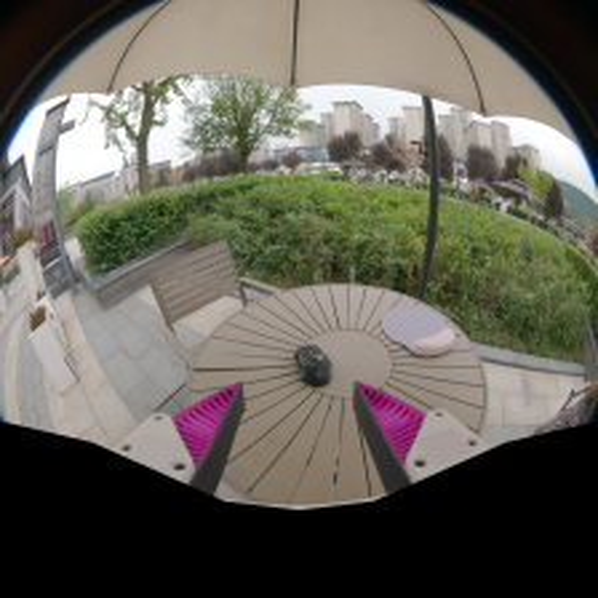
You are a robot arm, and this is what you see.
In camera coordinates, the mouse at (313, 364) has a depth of fifty-three centimetres.
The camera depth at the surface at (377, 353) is fifty-nine centimetres.
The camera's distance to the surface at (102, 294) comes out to two hundred fourteen centimetres.
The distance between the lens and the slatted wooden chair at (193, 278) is one hundred eleven centimetres.
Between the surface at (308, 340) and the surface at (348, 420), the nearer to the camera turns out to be the surface at (348, 420).
